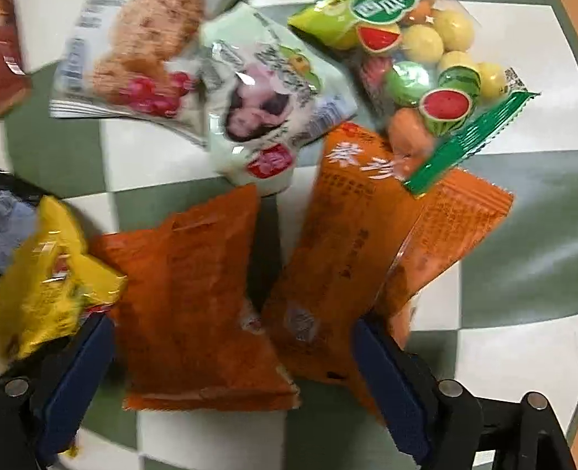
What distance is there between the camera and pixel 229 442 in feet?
0.431

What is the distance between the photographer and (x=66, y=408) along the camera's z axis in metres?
0.064

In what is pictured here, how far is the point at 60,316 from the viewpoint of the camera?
106 mm

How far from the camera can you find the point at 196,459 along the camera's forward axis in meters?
0.135

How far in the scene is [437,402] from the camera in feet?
0.234

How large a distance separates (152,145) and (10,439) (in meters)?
0.105

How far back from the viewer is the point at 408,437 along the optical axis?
0.070 metres

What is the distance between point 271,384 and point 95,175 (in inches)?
4.12

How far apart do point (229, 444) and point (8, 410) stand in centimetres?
10.3

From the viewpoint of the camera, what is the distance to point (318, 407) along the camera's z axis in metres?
0.124

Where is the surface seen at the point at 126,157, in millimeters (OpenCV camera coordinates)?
(-60, -29, 117)

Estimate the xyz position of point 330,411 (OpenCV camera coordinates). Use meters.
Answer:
(0.019, 0.070, 0.124)

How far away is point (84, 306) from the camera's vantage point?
4.34 inches

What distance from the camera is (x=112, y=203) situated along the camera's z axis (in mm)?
120

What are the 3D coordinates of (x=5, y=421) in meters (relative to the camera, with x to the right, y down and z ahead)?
(-0.060, 0.043, 0.048)
